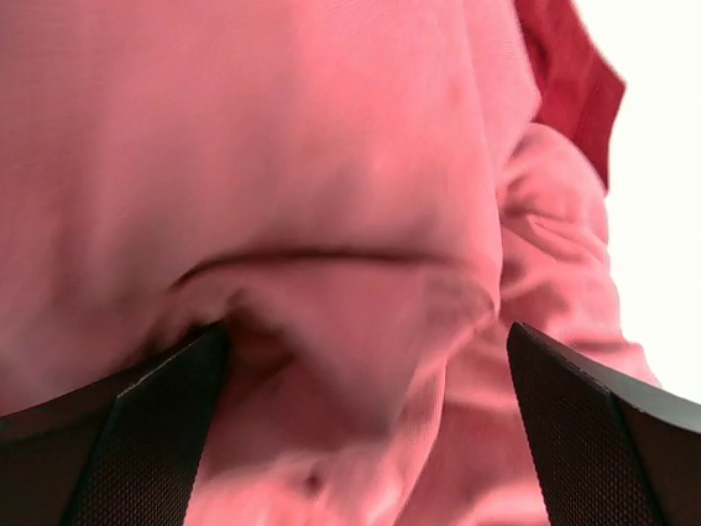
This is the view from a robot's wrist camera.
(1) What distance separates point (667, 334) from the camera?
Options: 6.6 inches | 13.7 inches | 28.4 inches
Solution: 13.7 inches
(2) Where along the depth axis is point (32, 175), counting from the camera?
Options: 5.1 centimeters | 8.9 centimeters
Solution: 8.9 centimeters
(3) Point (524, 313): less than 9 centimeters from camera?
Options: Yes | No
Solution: No
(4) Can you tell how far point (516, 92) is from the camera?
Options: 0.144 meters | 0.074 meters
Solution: 0.144 meters
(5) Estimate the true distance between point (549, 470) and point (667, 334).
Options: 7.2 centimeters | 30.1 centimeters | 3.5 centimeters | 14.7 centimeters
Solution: 30.1 centimeters
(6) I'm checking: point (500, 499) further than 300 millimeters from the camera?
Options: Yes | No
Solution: No
